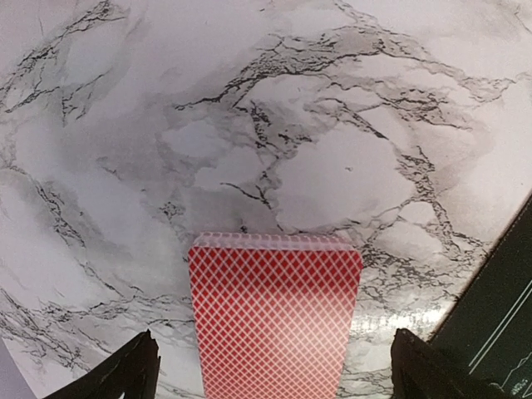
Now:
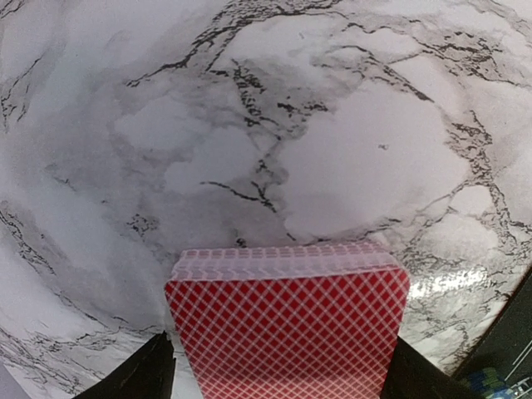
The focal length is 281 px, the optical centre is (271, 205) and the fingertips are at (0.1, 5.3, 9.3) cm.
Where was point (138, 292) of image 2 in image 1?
[157, 265]
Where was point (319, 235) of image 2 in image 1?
[300, 228]
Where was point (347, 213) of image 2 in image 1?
[320, 214]
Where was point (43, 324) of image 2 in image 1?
[59, 293]
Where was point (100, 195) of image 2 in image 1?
[141, 185]
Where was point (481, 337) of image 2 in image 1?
[435, 333]
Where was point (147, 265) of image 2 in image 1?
[169, 242]
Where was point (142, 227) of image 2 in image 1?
[171, 212]
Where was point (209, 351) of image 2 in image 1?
[213, 307]
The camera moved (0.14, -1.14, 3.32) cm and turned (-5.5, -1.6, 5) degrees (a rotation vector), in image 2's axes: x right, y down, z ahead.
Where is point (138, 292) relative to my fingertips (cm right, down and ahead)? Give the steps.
Match in image 1: (157, 265)
Lens distortion: large, but it has little effect on this depth
Corrected for the turn = (157, 265) rotated by (5.5, 1.6, -5) degrees = (172, 246)
Disparity in y = 246 - 292 = -46 px
Pixels from centre = 246 - 205 = 41 px
Depth = (focal length · move down - pixels from centre · move ahead) / disparity = (281 · (-1.14) - 41 · 3.32) / (-46) = (-320.34 - 136.12) / (-46) = -456.46 / (-46) = 9.9 cm
Right of the camera ≈ -5.3 cm
Down from the camera ≈ 3.4 cm
From the fingertips = (right, down, depth) - fingertips = (-5.3, 3.4, 9.9) - (0.1, 5.3, 9.3) = (-5.4, -1.9, 0.6) cm
If I closed now, would that point be between the fingertips? no
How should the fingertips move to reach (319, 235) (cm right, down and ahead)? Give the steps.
Match in image 1: (300, 228)
Lens distortion: small
Corrected for the turn = (300, 228) rotated by (5.5, 1.6, -5) degrees = (309, 198)
Disparity in y = 198 - 235 = -37 px
Pixels from centre = 198 - 205 = -7 px
Depth = (focal length · move down - pixels from centre · move ahead) / disparity = (281 · (-1.14) - (-7) · 3.32) / (-37) = (-320.34 - (-23.24)) / (-37) = -297.1 / (-37) = 8.0 cm
Right of the camera = (x - centre x) · depth / focal length = (319 - 271) · 8.0 / 281 = 1.4 cm
Down from the camera = (y - centre y) · depth / focal length = (235 - 205) · 8.0 / 281 = 0.9 cm
From the fingertips = (right, down, depth) - fingertips = (1.4, 0.9, 8.0) - (0.1, 5.3, 9.3) = (1.3, -4.4, -1.3) cm
If I closed now, would that point be between the fingertips? no
